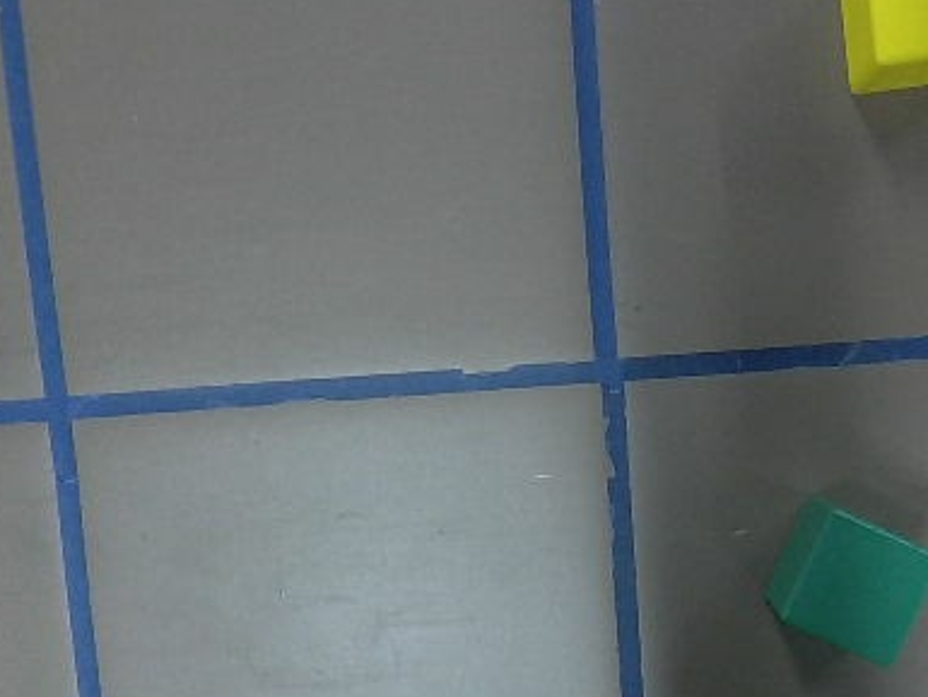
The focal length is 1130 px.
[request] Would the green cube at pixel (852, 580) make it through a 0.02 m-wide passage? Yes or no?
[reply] No.
